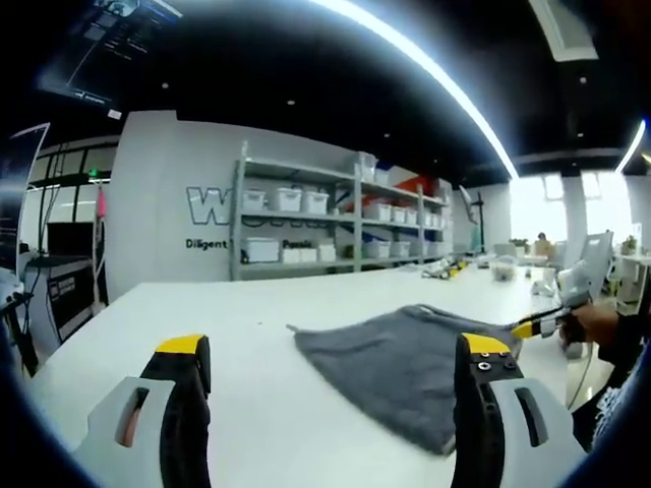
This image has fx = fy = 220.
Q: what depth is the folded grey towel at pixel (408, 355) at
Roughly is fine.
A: It's 30 centimetres away.
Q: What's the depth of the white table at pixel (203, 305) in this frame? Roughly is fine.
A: I'd estimate 56 centimetres.
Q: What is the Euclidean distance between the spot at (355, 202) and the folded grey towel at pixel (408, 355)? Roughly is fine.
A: Best guess: 254 centimetres.
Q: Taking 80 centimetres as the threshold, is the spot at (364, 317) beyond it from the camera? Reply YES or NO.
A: NO.
